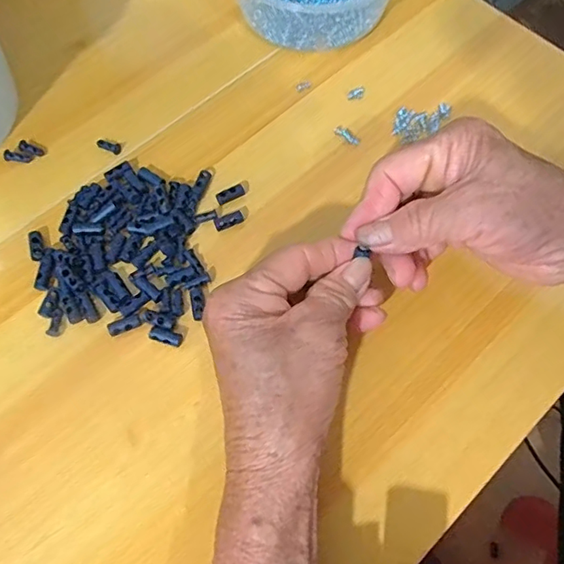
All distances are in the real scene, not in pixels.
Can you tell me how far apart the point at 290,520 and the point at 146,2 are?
38.1 cm

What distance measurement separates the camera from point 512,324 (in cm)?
29.7

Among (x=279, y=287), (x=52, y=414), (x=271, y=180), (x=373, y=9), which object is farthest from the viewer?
(x=373, y=9)

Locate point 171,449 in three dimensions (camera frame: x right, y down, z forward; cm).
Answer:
(-5.8, 8.8, 27.4)

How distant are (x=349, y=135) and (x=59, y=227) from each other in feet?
0.643

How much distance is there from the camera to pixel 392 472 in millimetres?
269

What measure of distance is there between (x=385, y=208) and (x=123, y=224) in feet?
0.523

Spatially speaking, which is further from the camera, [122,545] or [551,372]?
[551,372]

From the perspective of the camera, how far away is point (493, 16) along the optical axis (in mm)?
392

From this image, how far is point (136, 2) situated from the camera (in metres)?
0.402

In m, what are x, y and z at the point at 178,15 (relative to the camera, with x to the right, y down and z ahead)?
(-0.079, -0.203, 0.396)

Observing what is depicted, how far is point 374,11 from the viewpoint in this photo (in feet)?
1.234

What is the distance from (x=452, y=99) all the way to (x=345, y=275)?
18.7 cm

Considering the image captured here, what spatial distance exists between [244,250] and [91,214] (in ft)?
0.319

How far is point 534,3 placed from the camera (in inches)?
42.82

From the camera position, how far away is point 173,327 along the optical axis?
29.4 centimetres

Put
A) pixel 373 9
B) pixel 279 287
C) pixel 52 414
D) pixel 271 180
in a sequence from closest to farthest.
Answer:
pixel 279 287
pixel 52 414
pixel 271 180
pixel 373 9

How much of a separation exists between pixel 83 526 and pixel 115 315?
110mm

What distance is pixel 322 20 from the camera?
1.246 feet

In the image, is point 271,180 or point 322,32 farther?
point 322,32

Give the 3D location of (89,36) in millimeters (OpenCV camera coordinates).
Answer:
(-143, -183, 388)

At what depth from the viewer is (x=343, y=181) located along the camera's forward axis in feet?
1.117

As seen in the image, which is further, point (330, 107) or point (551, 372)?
point (330, 107)
